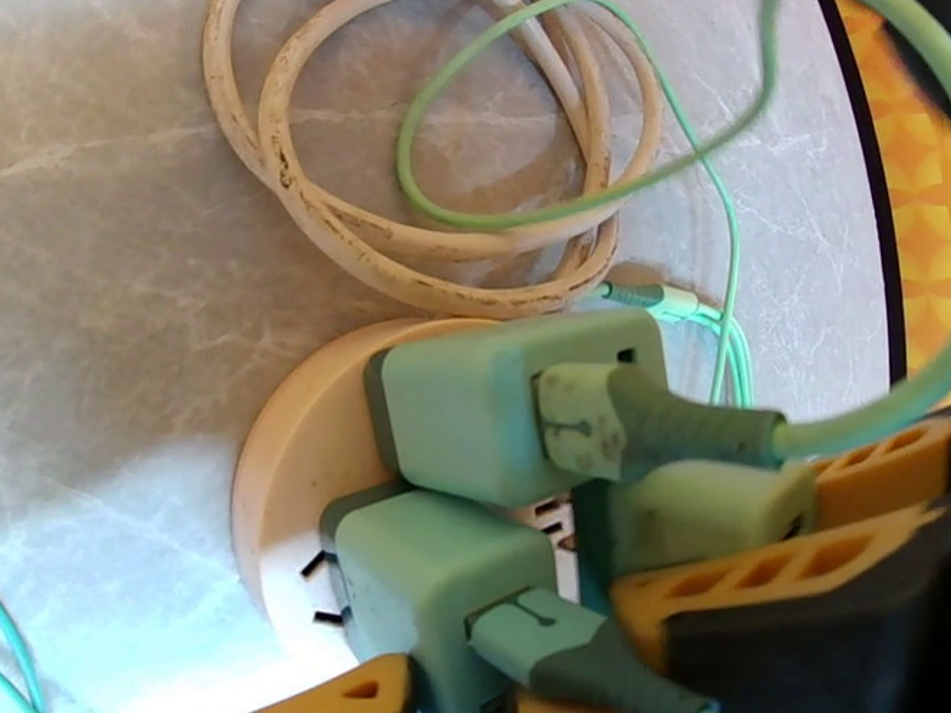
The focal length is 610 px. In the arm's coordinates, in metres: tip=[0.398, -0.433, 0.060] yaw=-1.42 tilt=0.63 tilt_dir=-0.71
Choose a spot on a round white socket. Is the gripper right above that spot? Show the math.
Round white socket: at (284, 468)
Going straight down, the gripper lands at: (460, 663)
Offset right in the image ≈ -0.017 m
Offset up in the image ≈ 0.028 m
Image right, in the arm's axes = (cos(yaw), sin(yaw)) = (cos(-1.42), sin(-1.42)) = (0.150, -0.989)
Image up, in the arm's axes = (-sin(yaw), cos(yaw)) = (0.989, 0.150)
Move = offset right × image right + offset up × image up = -0.017 × (0.150, -0.989) + 0.028 × (0.989, 0.150) = (0.025, 0.021) m
Target = tip + move = (0.398, -0.433) + (0.025, 0.021) = (0.423, -0.412) m
Distance to move = √(0.025² + 0.021²) = 0.033 m
Lined up (within 0.02 m)? 0.033 ≥ 0.02, so no
